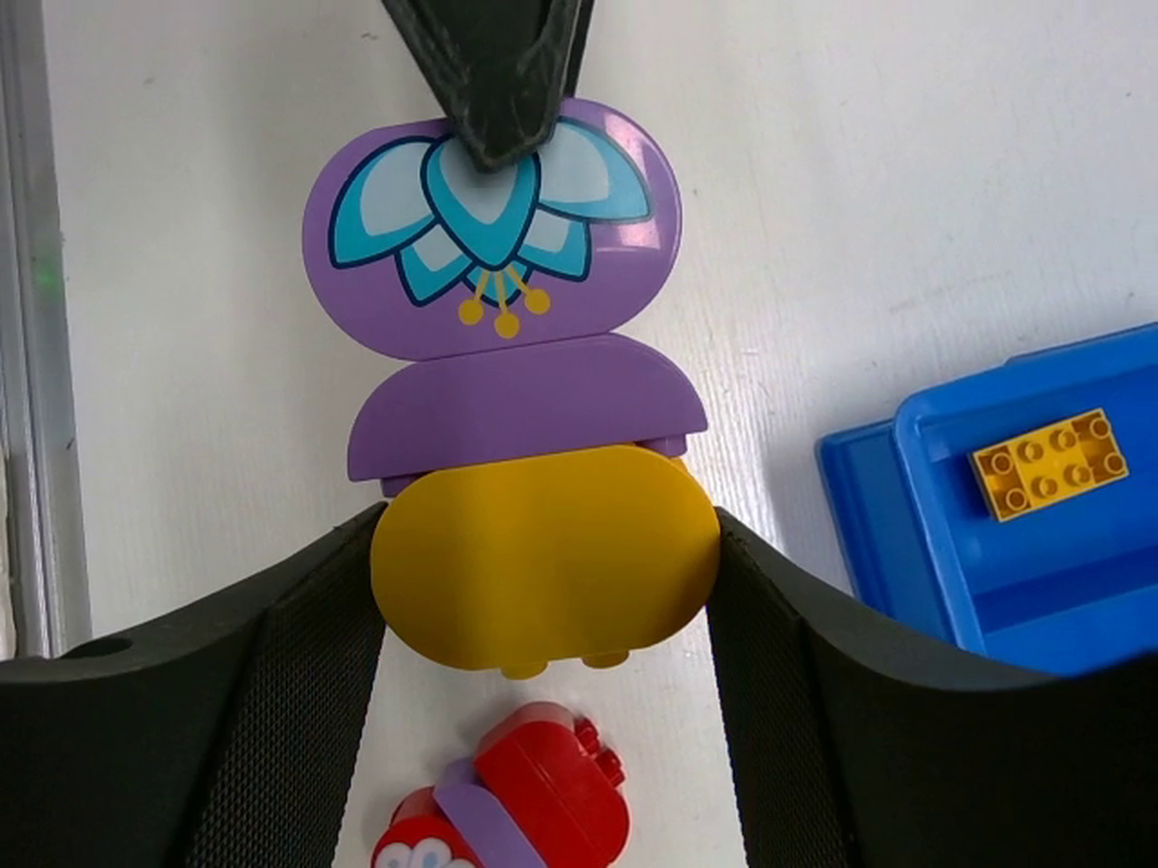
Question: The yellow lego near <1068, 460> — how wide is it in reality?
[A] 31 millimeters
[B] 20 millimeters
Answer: A

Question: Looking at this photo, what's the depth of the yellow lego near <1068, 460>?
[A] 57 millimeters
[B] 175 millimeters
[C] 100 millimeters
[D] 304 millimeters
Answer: D

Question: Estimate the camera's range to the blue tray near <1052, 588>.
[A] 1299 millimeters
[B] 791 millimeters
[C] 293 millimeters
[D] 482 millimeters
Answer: C

